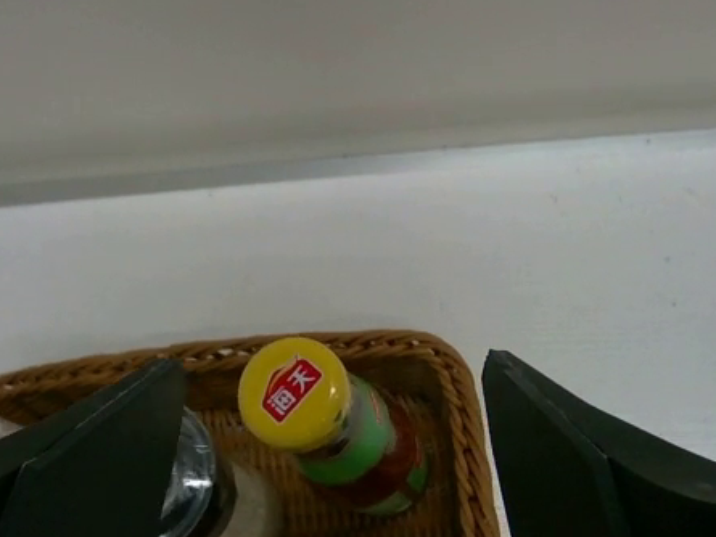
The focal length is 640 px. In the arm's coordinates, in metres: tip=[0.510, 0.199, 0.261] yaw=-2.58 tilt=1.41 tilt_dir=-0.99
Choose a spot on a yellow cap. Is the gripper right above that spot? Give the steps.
Yellow cap: pixel (295, 385)
Spot straight below the gripper: (382, 480)
Offset right in the image ≈ -0.018 m
Offset up in the image ≈ 0.011 m
Image right, in the arm's axes = (cos(yaw), sin(yaw)) = (cos(-2.58), sin(-2.58)) = (-0.846, -0.533)
Image up, in the arm's axes = (-sin(yaw), cos(yaw)) = (0.533, -0.846)
Move = offset right · image right + offset up · image up = -0.018 · (-0.846, -0.533) + 0.011 · (0.533, -0.846) = (0.021, 0.000) m
New position = tip + move = (0.510, 0.199) + (0.021, 0.000) = (0.531, 0.199) m
Length of the move = √(0.021² + 0.000²) = 0.021 m
Lined up (within 0.02 m)? 0.021 ≥ 0.02, so no
